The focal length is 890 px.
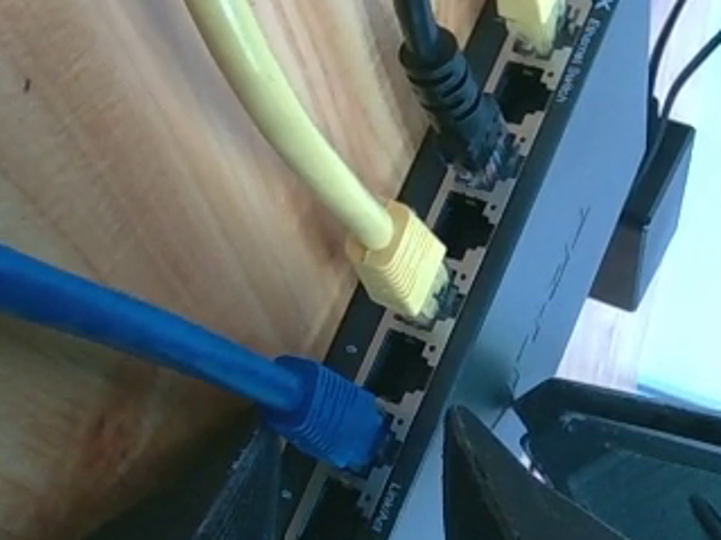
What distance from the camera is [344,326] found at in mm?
158

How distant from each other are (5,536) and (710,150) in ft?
1.981

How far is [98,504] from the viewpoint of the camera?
113 millimetres

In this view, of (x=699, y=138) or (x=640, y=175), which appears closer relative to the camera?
(x=640, y=175)

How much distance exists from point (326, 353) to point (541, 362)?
2.78 inches

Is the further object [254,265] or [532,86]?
[532,86]

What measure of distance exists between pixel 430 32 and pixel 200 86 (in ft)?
0.137

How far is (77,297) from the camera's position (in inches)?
3.46

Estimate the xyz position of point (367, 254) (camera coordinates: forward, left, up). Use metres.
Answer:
(0.140, -0.001, 0.002)

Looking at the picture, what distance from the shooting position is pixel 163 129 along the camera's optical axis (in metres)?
0.103

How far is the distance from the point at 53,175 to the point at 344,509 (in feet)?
0.265

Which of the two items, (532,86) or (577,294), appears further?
(577,294)

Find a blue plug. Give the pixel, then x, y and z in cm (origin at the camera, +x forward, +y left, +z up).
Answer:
(331, 416), at (13.3, 0.4, -2.2)

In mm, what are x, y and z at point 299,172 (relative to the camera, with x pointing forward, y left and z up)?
(115, 8, 12)

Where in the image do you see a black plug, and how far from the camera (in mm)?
(450,105), 144 mm

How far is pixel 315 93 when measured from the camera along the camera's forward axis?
13.1 centimetres

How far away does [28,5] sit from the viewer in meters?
0.080

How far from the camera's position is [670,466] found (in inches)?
7.02

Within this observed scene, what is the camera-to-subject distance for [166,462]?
0.125 meters
